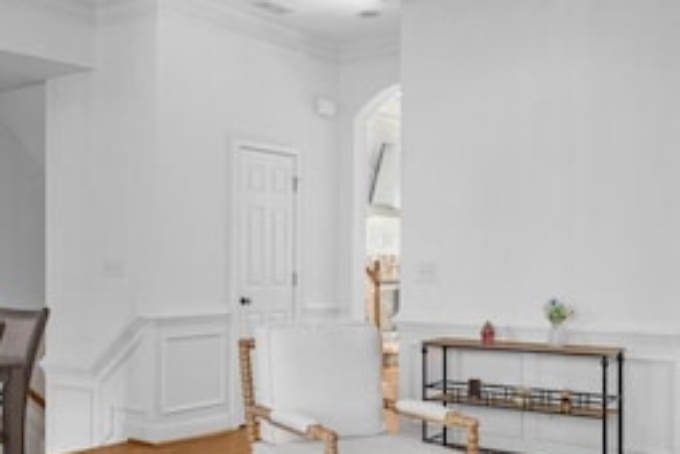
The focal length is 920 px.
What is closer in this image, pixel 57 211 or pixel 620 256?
pixel 620 256

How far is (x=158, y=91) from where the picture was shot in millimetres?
5934

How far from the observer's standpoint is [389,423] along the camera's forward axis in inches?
260

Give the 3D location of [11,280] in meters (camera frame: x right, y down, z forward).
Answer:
(-2.76, 0.44, 7.41)

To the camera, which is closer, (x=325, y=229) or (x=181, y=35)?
(x=181, y=35)

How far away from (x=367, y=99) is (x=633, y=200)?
2.97 m

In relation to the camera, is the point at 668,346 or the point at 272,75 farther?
the point at 272,75

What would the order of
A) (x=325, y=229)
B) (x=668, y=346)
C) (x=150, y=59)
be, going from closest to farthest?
1. (x=668, y=346)
2. (x=150, y=59)
3. (x=325, y=229)

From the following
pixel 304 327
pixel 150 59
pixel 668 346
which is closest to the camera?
pixel 304 327

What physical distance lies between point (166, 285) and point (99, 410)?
3.29 feet

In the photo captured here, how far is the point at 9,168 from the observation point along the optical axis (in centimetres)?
736

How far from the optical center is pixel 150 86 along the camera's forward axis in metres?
5.95

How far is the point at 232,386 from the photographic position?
21.3 feet

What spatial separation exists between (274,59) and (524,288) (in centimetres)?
276

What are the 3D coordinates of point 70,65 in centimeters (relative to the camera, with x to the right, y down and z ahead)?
(-184, -110, 612)

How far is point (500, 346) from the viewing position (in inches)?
203

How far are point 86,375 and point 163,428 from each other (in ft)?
2.30

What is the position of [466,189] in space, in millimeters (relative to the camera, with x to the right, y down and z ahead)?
(728, -211, 5575)

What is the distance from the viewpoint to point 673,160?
493 cm

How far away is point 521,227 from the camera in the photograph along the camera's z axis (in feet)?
17.6

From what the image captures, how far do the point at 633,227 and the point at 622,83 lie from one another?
76cm

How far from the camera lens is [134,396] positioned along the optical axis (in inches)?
234

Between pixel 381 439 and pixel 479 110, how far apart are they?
98.9 inches
